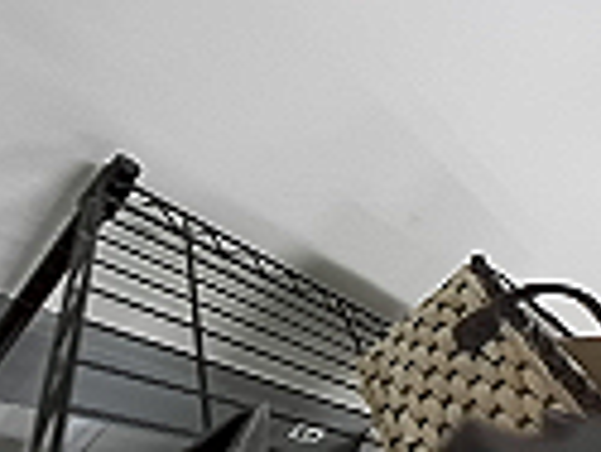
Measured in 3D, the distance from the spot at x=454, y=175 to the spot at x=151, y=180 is 39.0 cm.
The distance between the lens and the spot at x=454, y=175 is 58.7 cm.
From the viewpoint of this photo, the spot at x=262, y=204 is 52.8 cm away.
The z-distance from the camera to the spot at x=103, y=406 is 57.7 cm.
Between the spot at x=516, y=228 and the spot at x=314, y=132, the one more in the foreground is the spot at x=314, y=132.
